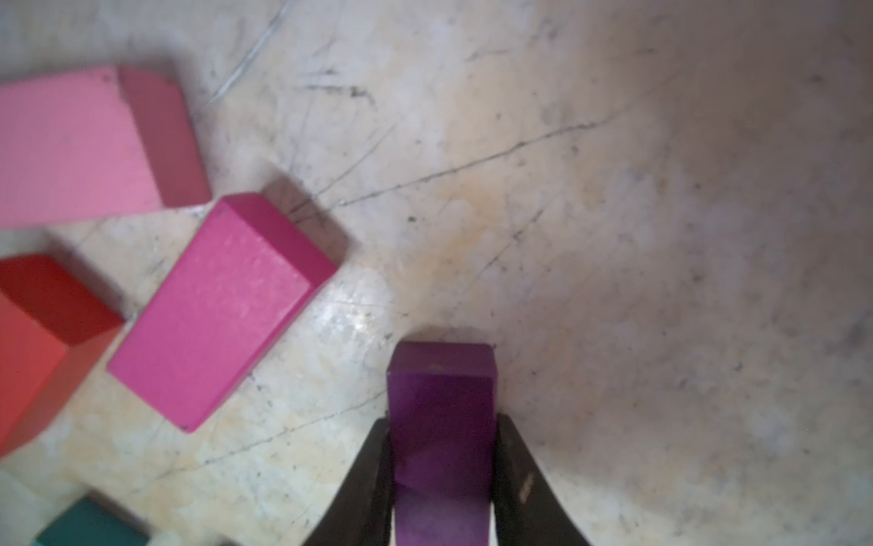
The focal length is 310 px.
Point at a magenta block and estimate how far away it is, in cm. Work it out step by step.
Location: (222, 307)
Opposite edges: (139, 396), (290, 221)
Apparent span = sqrt((290 - 139)**2 + (396 - 221)**2) = 231 px
Physical span ~ 6.2 cm
Distance = focal length * physical span / apparent span = 310 * 6.2 / 231 = 8.3 cm
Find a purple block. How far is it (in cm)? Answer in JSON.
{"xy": [441, 401], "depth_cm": 8.0}
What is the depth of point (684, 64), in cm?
7.3
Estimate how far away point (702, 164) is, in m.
0.08
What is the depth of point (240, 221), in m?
0.07
